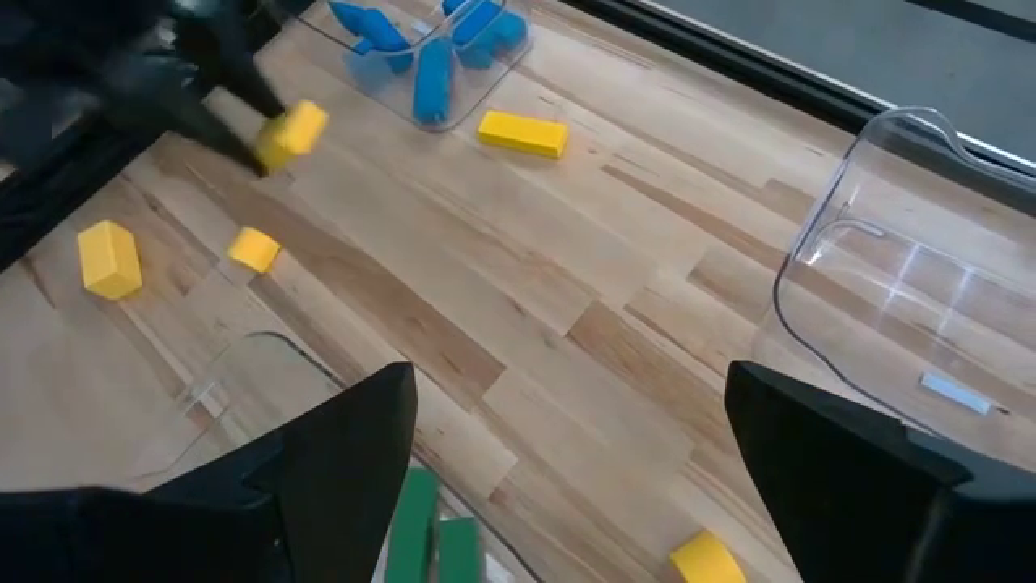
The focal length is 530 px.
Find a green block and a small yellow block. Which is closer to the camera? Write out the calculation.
Green block: at (458, 531), depth: about 34.2 cm
Small yellow block: at (526, 135), depth: about 45.7 cm
Compare the depths: 34.2 < 45.7
Closer to the camera: green block
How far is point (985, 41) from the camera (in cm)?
146.7
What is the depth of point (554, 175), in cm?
45.2
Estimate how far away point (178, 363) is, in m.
0.44
